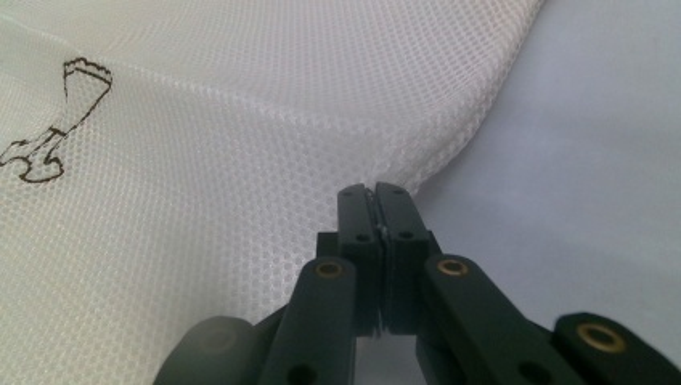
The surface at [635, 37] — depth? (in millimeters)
approx. 155 millimeters

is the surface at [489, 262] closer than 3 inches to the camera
no

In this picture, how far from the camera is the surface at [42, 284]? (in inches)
approx. 6.2 inches

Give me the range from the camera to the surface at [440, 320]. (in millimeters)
approx. 62 millimeters

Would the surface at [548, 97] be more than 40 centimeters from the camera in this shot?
no

